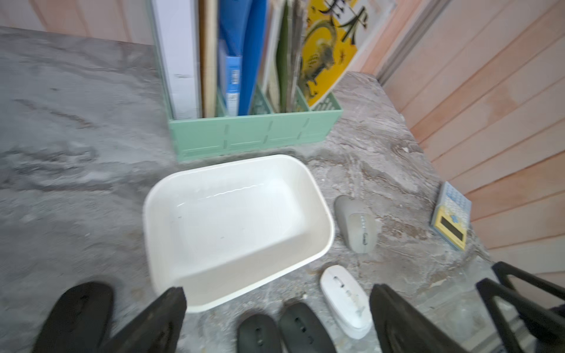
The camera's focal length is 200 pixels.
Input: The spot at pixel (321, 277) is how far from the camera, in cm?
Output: Relative to the camera, the spot at pixel (321, 277) sits at a depth of 32.7 centimetres.
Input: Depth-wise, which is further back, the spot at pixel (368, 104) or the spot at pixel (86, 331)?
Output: Of the spot at pixel (368, 104) and the spot at pixel (86, 331), the one sitting further away is the spot at pixel (368, 104).
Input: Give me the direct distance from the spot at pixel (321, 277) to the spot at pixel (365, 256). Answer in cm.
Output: The straight-line distance between the spot at pixel (321, 277) and the spot at pixel (365, 256) is 10.2 centimetres.
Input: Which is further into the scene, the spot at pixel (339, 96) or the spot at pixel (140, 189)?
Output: Of the spot at pixel (339, 96) and the spot at pixel (140, 189), the more distant from the viewpoint is the spot at pixel (339, 96).
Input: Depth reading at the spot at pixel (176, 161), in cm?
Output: The scene depth at the spot at pixel (176, 161) is 34.5 centimetres.
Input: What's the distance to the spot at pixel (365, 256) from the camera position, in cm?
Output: From the viewpoint of this photo, the spot at pixel (365, 256) is 36.9 centimetres away.
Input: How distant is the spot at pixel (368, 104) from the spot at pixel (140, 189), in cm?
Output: Between the spot at pixel (140, 189) and the spot at pixel (368, 104), the distance is 62.1 centimetres.
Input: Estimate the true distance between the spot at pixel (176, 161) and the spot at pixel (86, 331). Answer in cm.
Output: The spot at pixel (176, 161) and the spot at pixel (86, 331) are 22.8 centimetres apart.
